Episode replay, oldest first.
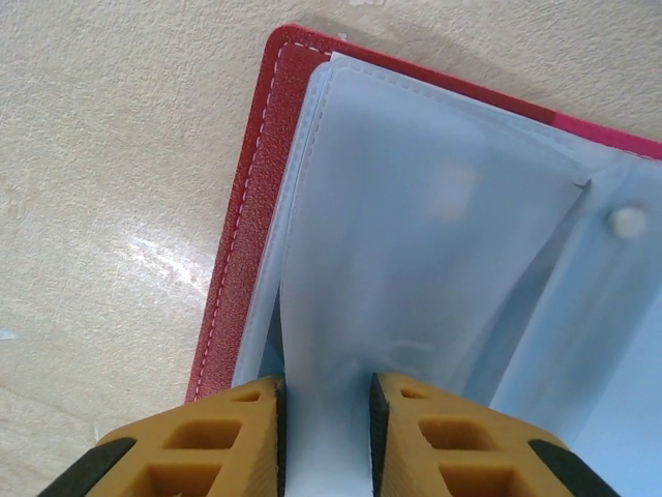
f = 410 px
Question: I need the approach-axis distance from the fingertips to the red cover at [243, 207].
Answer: 0.019 m

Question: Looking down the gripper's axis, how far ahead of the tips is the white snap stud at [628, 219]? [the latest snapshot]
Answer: 0.013 m

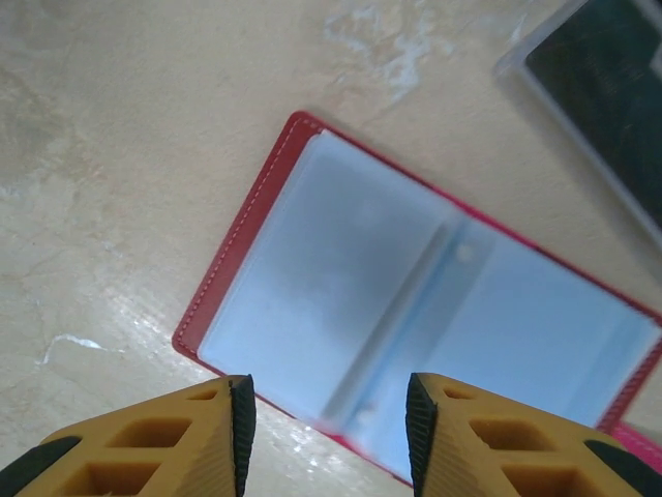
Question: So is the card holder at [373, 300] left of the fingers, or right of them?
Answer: Right

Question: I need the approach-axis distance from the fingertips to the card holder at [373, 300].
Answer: 0.063 m

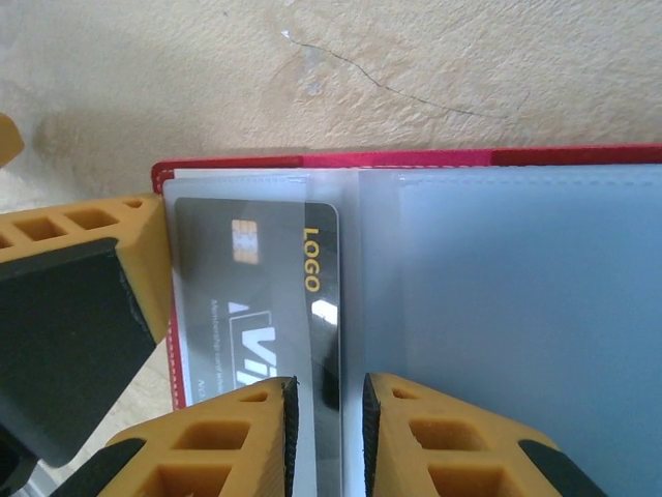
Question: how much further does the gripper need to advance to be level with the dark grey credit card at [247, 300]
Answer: 0.022 m

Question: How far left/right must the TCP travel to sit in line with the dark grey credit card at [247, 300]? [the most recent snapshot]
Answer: 0.023 m to the left

